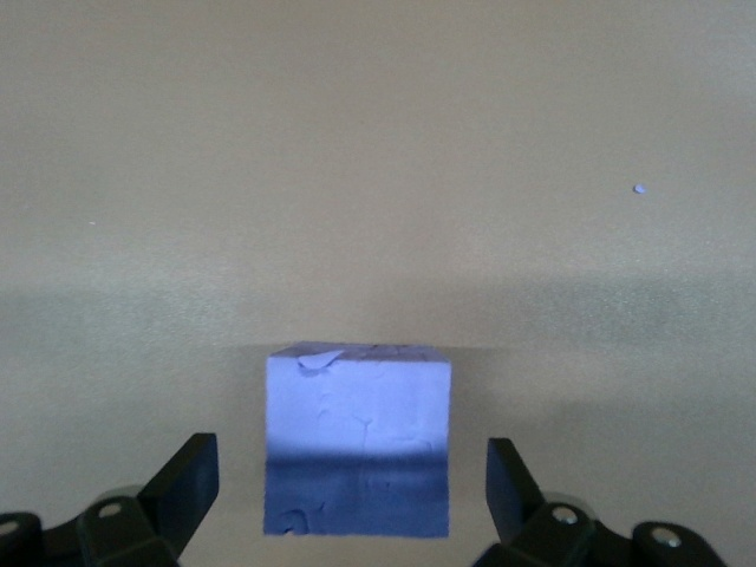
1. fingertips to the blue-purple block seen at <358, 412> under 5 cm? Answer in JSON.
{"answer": true}
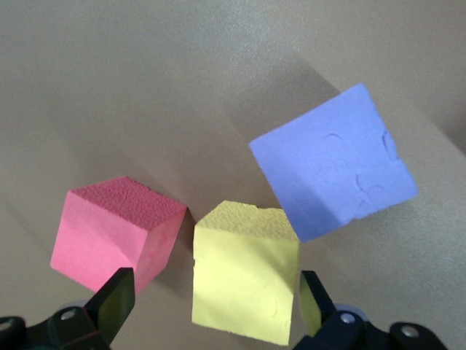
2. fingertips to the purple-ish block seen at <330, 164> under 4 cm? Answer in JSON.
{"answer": false}
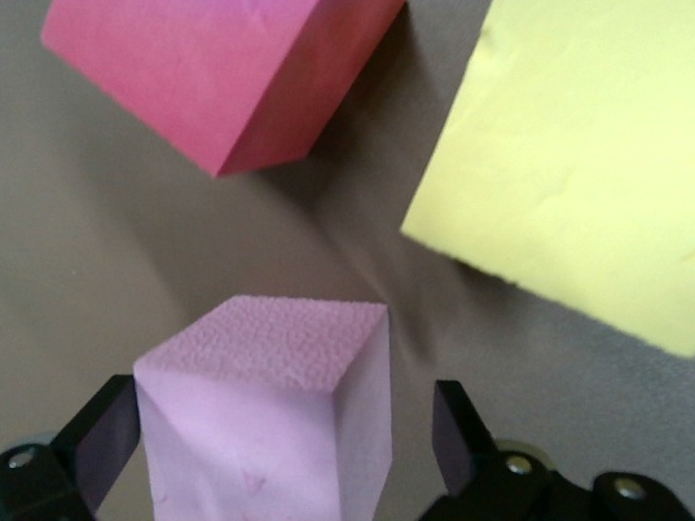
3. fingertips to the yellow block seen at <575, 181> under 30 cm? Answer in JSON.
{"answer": true}
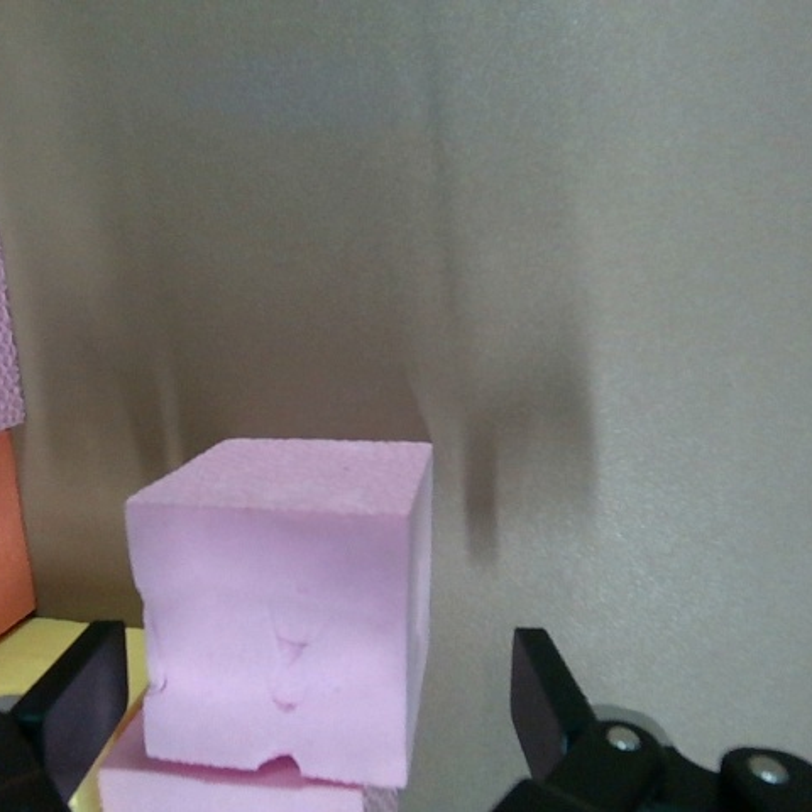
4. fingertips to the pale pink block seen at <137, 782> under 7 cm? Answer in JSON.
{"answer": true}
